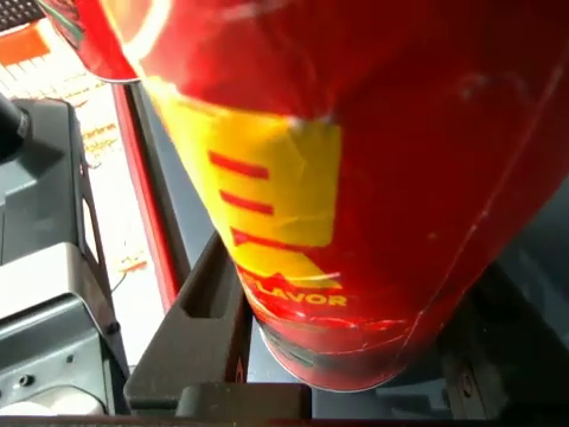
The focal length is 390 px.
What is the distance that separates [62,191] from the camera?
0.359 meters

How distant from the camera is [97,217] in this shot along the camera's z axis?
0.384 meters

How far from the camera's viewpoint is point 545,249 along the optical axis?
0.159 meters

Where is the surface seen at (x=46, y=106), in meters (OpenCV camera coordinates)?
(-0.244, -0.111, 0.414)

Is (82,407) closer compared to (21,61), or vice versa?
(82,407)

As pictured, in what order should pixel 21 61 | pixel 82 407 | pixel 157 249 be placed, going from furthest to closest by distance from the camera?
pixel 21 61 → pixel 82 407 → pixel 157 249

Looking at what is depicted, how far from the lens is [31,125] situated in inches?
15.51

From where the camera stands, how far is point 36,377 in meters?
0.290

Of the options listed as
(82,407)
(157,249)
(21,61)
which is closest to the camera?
(157,249)

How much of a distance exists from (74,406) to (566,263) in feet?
1.004

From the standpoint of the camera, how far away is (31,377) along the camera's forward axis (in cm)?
29.1

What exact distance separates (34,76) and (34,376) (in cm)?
47.5

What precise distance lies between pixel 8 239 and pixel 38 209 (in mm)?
32

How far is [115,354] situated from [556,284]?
295 millimetres

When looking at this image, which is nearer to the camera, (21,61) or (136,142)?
(136,142)

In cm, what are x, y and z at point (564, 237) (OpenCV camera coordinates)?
(12.3, 1.1, 16.0)

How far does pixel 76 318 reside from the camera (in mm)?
301

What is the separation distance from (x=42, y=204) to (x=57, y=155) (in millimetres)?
57

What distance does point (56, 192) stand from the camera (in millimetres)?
358

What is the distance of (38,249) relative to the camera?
32.4 centimetres

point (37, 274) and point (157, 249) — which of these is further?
point (37, 274)

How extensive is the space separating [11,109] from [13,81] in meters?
0.266

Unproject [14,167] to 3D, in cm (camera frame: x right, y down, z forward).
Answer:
(-24.3, -4.1, 36.6)
